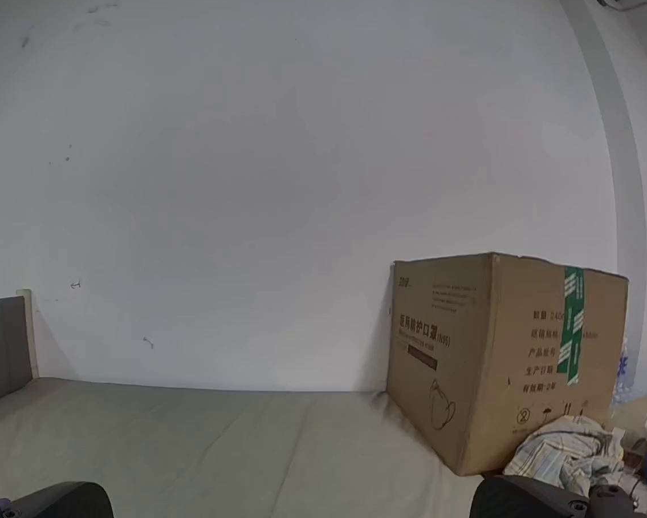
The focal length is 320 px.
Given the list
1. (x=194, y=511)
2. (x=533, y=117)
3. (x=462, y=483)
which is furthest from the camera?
(x=533, y=117)

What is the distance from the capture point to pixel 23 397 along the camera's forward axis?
0.731 meters

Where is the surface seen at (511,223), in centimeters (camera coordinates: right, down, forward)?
(82.0, -18.4, 128.9)

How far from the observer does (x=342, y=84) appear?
4.075 ft

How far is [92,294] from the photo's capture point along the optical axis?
41.87 inches

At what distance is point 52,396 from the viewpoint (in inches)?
31.46

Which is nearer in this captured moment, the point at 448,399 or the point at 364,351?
the point at 448,399

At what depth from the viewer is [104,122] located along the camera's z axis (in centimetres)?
111.0

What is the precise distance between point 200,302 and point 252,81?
904 mm

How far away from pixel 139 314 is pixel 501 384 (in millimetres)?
1193

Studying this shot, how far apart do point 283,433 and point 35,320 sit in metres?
1.193

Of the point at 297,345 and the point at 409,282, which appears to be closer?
the point at 409,282

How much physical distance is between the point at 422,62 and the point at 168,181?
1.194 metres

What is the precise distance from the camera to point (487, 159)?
50.93 inches

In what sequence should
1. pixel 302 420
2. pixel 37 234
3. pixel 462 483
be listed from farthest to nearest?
pixel 37 234, pixel 302 420, pixel 462 483

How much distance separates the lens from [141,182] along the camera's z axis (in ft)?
3.668

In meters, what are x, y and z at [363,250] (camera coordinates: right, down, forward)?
(0.149, -0.033, 1.211)

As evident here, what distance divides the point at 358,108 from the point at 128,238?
3.380ft

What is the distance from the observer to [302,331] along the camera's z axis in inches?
45.88

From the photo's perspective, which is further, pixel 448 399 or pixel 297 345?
pixel 297 345

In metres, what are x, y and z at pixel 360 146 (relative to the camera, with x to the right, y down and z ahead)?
(0.147, -0.443, 1.233)

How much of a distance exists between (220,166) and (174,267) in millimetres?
416

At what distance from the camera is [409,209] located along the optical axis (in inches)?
48.75
